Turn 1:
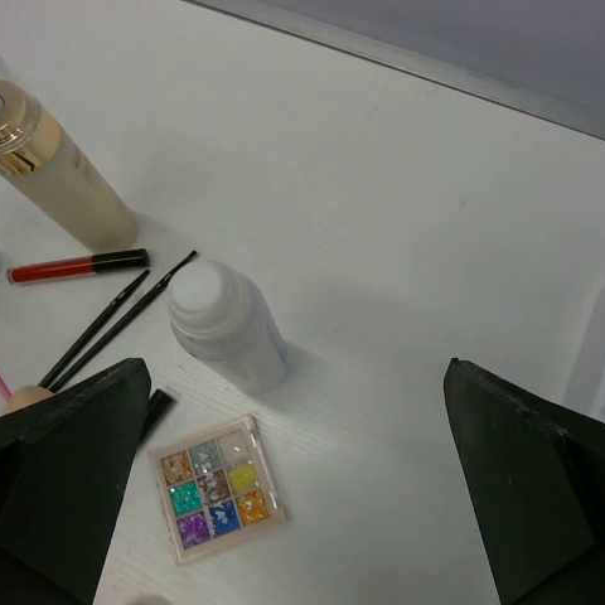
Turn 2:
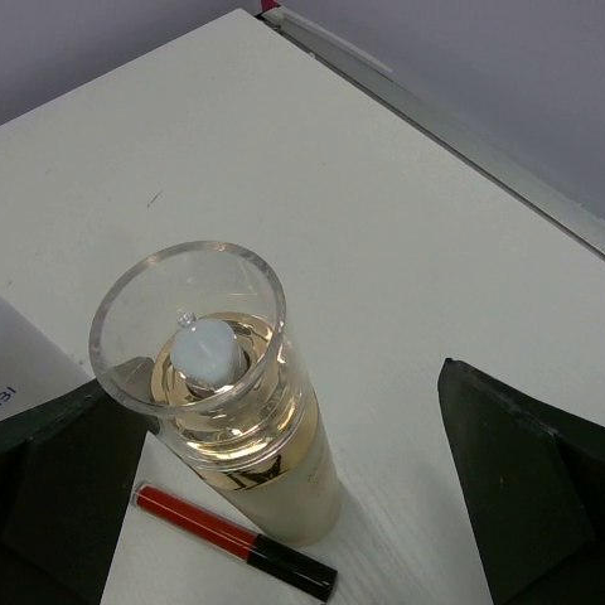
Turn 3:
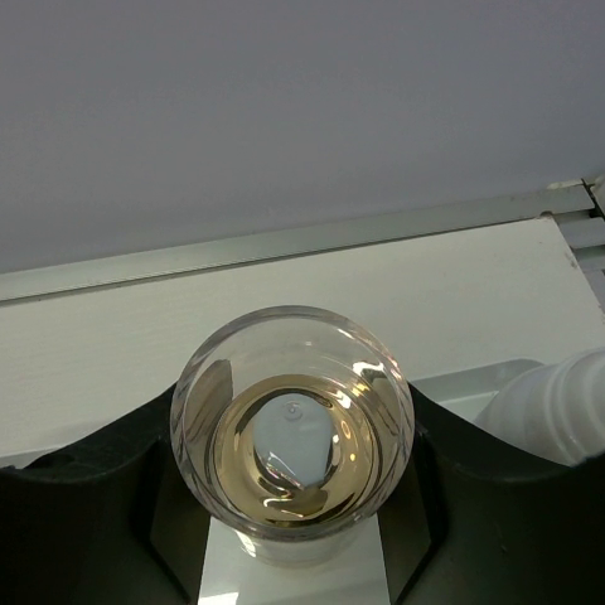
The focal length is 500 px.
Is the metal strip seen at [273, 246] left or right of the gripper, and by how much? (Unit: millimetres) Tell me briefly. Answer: My estimate is 14 mm to the left.
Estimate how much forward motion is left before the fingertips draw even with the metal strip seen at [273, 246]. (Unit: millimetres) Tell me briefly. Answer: Close to 157 mm.
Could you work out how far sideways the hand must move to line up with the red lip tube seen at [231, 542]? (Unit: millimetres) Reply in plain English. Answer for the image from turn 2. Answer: 28 mm to the left to line up with the red lip tube seen at [231, 542].
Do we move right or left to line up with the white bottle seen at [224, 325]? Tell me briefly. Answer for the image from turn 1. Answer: Left, that's it.
